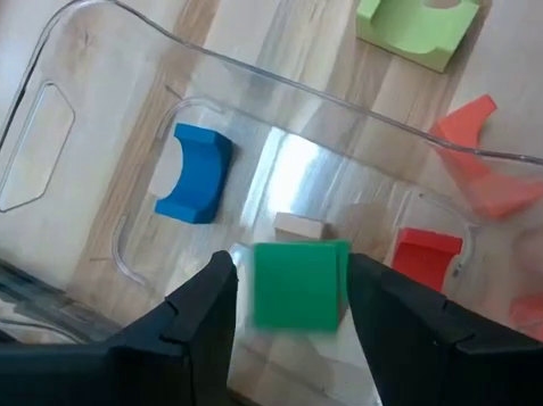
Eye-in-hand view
(1) Which way would a fan aimed from the blue arch at the red block near (426, 256) push the air, right or left as seen by the camera?
Solution: right
(2) Imagine a barrier running down the right edge of the frame. Which would be nearer to it sideways, the blue arch or the red block near (426, 256)?
Solution: the red block
(3) With y measured upward from the image's bottom edge, which of the blue arch or the red block near (426, 256) comes first when sorting by y ascending?
Solution: the red block
